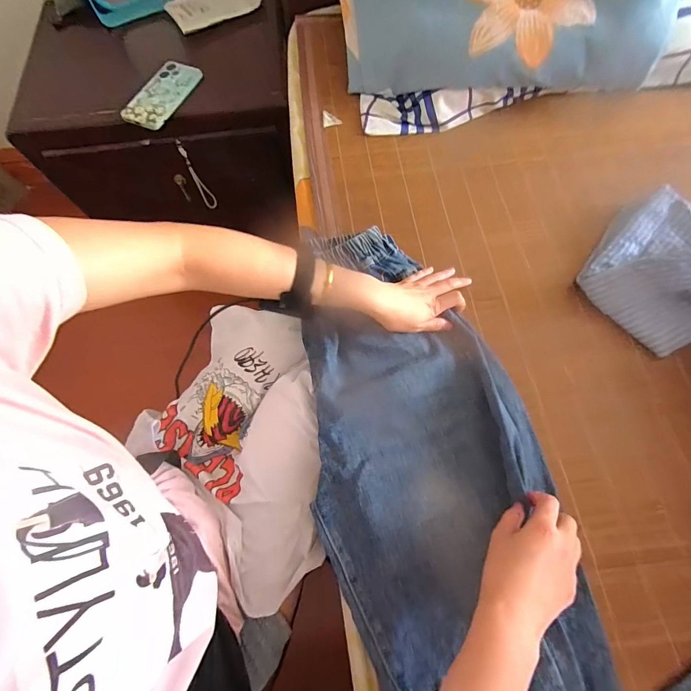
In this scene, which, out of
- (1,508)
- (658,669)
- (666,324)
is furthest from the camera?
(666,324)

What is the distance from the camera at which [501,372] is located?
0.46 m

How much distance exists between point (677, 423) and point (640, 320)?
5.35 inches

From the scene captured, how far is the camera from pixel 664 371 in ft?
1.50

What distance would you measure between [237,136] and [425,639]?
832 mm

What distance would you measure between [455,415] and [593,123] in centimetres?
56.7

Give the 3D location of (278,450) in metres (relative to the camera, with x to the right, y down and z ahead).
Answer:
(-0.087, 0.137, 0.470)

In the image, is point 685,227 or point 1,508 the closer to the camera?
point 1,508

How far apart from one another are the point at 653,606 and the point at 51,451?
1.899ft

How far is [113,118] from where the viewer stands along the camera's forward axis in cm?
63.6

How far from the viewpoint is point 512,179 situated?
0.56m

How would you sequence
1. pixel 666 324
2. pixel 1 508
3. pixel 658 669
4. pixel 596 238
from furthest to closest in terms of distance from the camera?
pixel 596 238 > pixel 666 324 > pixel 658 669 > pixel 1 508

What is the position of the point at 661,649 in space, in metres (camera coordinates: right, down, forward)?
(0.320, 0.306, 0.360)

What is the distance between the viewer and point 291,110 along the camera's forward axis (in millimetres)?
634

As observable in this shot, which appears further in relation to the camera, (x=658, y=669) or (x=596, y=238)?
(x=596, y=238)

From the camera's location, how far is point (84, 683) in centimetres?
20.9

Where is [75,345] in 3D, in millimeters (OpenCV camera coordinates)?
(-348, 0, 465)

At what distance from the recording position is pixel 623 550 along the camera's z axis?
0.39 metres

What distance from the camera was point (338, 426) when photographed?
42.6cm

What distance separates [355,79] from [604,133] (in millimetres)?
437

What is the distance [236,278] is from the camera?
0.36 meters

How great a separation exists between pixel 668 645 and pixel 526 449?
22.1 centimetres

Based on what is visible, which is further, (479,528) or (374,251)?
(374,251)
